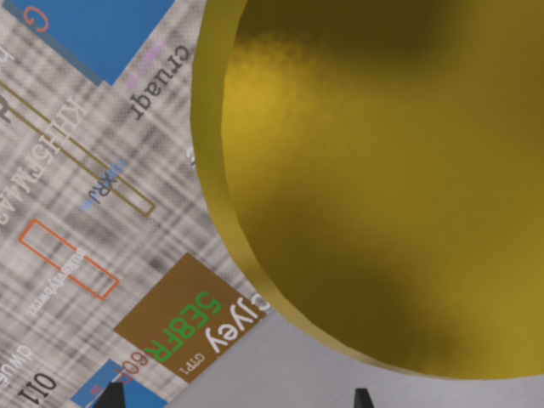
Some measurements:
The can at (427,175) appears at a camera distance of 4.3 centimetres.
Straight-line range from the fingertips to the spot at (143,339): 10.1 centimetres.
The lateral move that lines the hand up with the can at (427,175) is 2.6 centimetres to the right.
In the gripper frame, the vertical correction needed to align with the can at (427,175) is 8.0 centimetres up.
